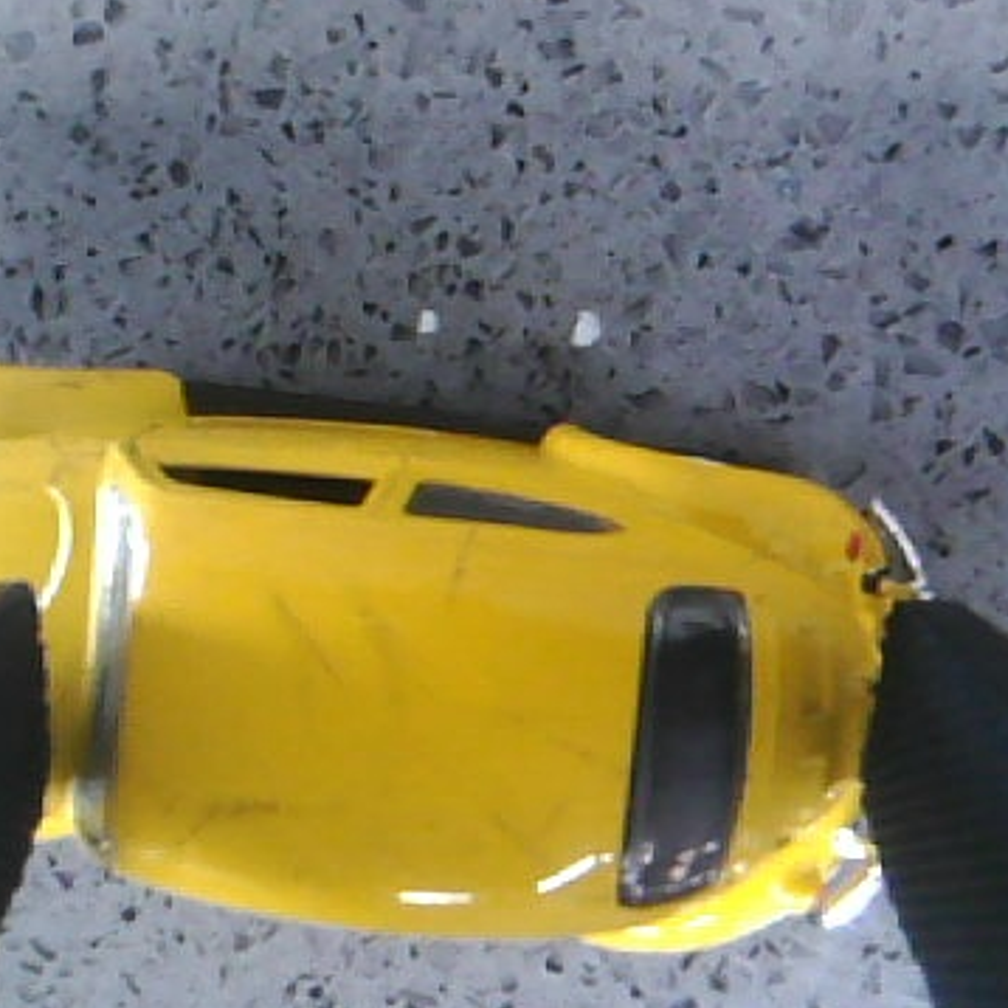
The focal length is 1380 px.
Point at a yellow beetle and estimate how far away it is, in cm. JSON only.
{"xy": [387, 679], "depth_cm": 10.6}
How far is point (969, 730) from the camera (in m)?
0.101
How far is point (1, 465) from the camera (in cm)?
11.8
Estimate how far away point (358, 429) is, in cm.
13.0
